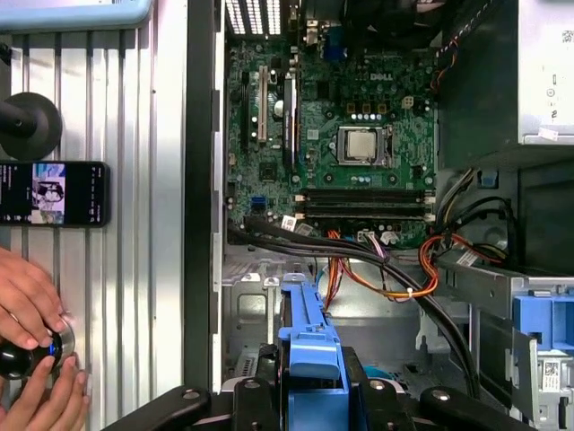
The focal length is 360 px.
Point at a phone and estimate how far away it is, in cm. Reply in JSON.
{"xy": [58, 193], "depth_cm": 42.1}
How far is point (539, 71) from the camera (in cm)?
27.7
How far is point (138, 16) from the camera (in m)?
0.397
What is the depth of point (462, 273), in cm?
35.0
